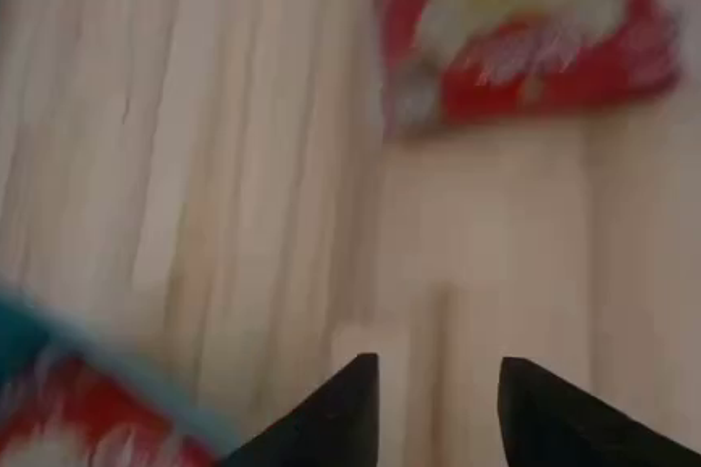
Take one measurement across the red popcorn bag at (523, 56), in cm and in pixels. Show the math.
Physical size ≈ 17.0 cm
Edges: (383, 64), (676, 49)
Size in the image = √((676 - 383)² + (64 - 49)²) = 293 px
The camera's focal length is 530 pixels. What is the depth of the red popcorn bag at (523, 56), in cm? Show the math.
Depth = focal length · physical size / size in the image = 530 · 17.0 / 293 = 30.8 cm
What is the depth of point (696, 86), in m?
0.295
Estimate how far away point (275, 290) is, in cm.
28.6
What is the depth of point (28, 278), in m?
0.299
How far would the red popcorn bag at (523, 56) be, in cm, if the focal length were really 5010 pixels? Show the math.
Depth = focal length · physical size / size in the image = 5010 · 17.0 / 293 = 290.7 cm
